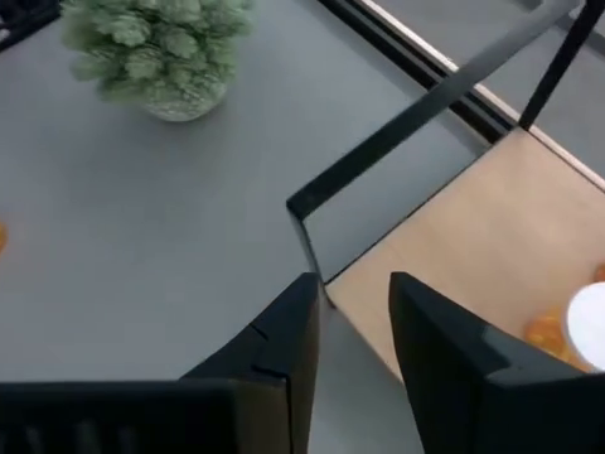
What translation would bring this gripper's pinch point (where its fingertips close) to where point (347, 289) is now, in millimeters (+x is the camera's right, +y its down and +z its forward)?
(15, 24, 171)

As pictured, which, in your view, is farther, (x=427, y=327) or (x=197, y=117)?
(x=197, y=117)

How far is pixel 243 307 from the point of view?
1.082 feet

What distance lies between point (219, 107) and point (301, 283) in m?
0.339

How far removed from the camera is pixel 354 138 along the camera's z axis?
37.2cm

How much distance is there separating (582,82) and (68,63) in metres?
1.493

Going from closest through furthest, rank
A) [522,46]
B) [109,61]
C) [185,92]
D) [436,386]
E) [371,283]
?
[436,386]
[522,46]
[371,283]
[109,61]
[185,92]

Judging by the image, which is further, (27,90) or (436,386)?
(27,90)

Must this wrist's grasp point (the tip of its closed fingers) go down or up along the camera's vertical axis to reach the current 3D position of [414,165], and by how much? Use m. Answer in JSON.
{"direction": "up", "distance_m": 0.071}

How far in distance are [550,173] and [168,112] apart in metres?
0.316

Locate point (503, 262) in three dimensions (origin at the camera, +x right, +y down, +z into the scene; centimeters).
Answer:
(13.6, 2.4, 27.1)

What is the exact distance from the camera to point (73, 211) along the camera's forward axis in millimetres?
383

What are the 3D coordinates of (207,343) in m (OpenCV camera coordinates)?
(-0.073, 0.090, 0.323)

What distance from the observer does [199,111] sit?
0.373m

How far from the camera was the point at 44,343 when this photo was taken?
0.341 metres

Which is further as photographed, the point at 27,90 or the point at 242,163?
the point at 27,90

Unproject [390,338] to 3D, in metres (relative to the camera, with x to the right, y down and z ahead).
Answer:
(0.057, 0.072, 0.264)

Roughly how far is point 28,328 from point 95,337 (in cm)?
6.1

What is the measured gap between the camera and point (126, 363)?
326 mm

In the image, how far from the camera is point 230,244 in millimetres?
351

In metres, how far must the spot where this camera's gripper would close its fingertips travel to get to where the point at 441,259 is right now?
0.187

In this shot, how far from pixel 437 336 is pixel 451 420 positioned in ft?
0.046

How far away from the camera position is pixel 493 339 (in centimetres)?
6.7

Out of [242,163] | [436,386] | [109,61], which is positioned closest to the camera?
[436,386]

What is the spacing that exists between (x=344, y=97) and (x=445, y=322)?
1.129 ft

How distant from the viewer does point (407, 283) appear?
0.316 ft

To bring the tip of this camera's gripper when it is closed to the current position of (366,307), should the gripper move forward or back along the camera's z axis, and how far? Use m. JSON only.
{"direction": "forward", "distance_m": 0.165}
